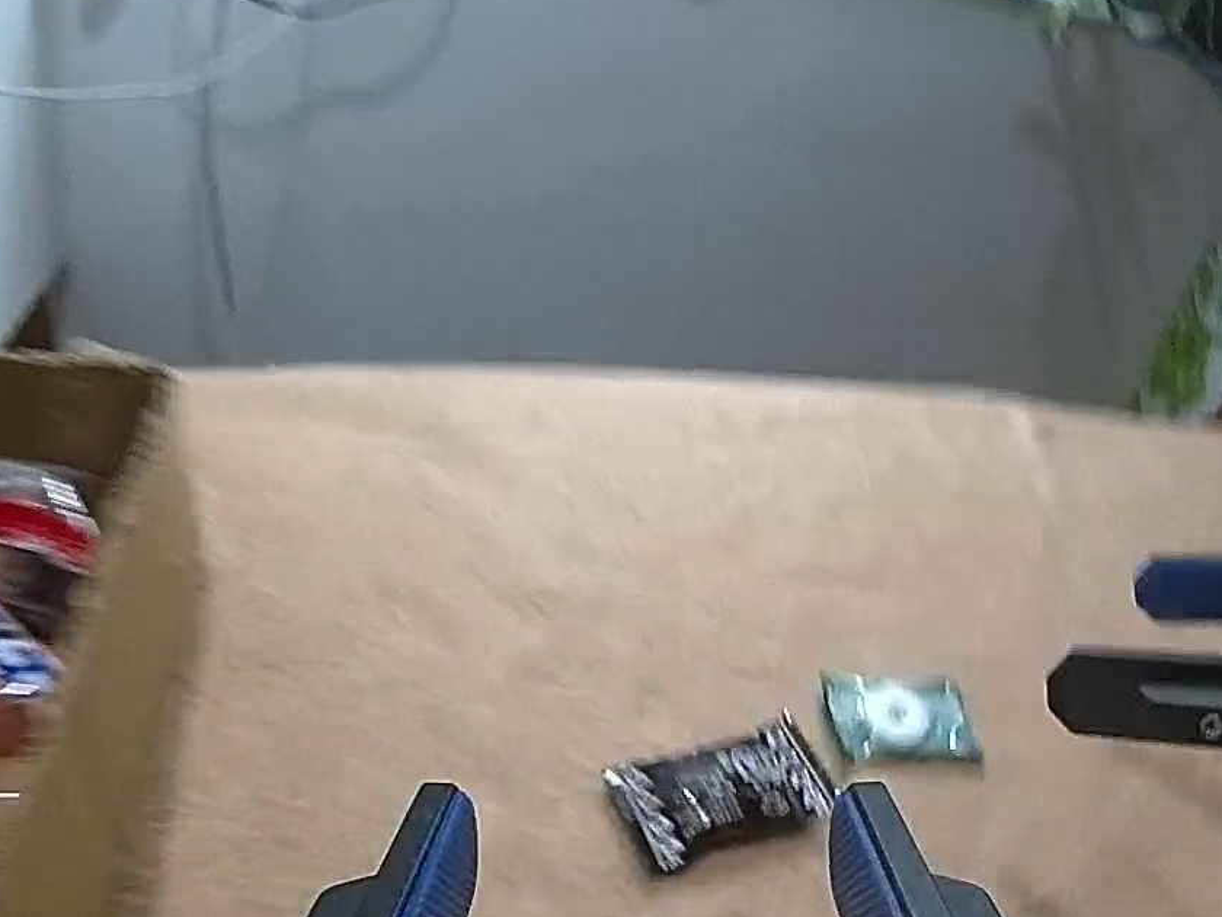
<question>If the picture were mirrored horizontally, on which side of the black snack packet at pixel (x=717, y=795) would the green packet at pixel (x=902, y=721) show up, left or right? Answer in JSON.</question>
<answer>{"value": "left"}</answer>
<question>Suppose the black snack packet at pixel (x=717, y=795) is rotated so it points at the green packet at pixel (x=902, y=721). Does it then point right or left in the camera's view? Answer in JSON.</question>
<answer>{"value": "right"}</answer>
